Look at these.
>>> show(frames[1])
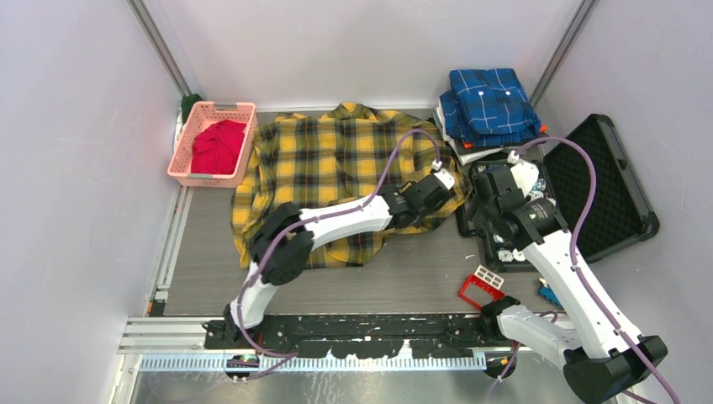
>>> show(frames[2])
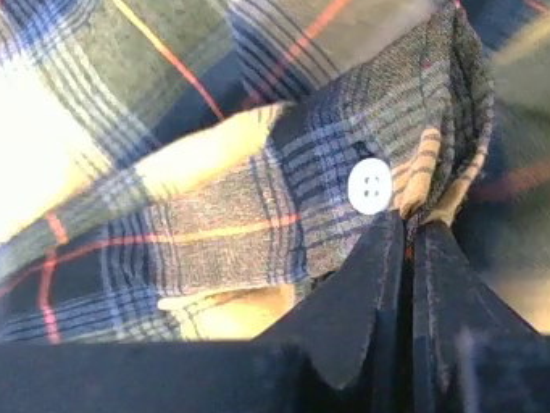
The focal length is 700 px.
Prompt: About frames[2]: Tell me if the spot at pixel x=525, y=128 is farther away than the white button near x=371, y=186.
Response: Yes.

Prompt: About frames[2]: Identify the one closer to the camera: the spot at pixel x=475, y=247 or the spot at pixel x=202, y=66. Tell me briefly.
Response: Going with the spot at pixel x=475, y=247.

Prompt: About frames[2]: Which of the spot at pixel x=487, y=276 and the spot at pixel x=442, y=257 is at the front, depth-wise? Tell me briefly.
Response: Looks like the spot at pixel x=442, y=257.

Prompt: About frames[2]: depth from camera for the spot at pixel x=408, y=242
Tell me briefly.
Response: About 124 millimeters.

